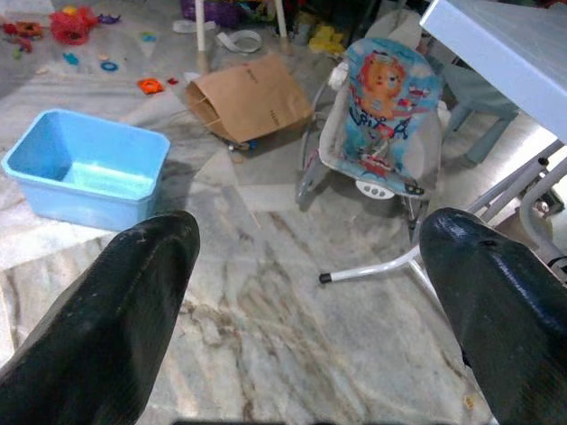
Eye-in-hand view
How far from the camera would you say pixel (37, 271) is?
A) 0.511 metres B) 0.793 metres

B

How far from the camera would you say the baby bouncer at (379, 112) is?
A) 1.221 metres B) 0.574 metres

A

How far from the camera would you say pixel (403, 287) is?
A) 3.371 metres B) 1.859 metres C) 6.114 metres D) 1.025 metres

D

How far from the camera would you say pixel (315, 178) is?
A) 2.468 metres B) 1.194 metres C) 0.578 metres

B

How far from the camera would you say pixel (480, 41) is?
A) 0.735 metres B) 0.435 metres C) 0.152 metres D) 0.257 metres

B

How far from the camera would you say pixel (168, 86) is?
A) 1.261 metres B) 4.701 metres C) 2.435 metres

A

